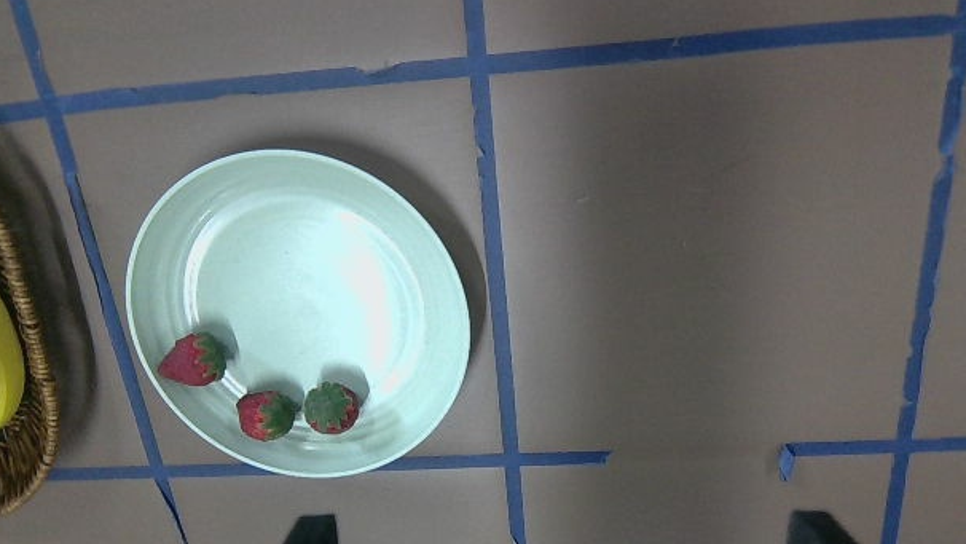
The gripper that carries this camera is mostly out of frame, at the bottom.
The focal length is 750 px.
Give me the range from the camera to the plate at (282, 252). Reply in plain English.
Seen from the camera, the plate at (282, 252) lies at a depth of 42 cm.
Give me the range from the camera to the red strawberry at (195, 364). Reply in plain English.
Seen from the camera, the red strawberry at (195, 364) lies at a depth of 43 cm.
How far must the end effector travel sideways and vertically to aim directly at the plate at (282, 252)? Reply in plain English.
Centering the claw on the plate at (282, 252) means moving it 14 cm left and 4 cm up.
Am I to the right of the red strawberry at (195, 364), meaning I should slide left? Return a boolean.
True
